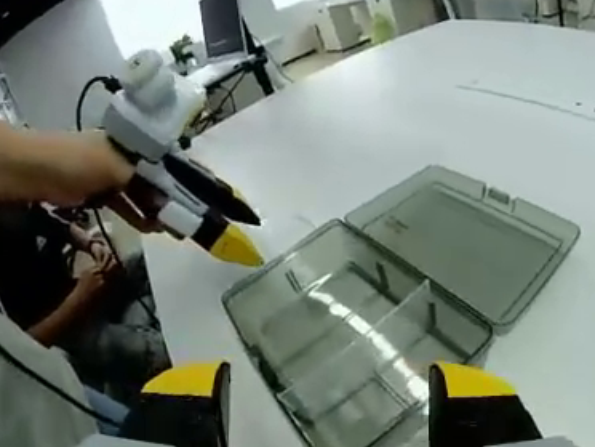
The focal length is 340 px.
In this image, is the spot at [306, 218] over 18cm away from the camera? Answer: Yes
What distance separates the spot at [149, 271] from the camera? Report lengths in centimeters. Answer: 41.0cm
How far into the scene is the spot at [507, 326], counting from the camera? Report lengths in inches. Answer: 6.2in
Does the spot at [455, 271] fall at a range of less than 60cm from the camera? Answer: Yes
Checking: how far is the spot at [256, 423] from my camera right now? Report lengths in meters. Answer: 0.211m
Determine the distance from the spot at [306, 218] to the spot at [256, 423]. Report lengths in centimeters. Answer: 22.5cm
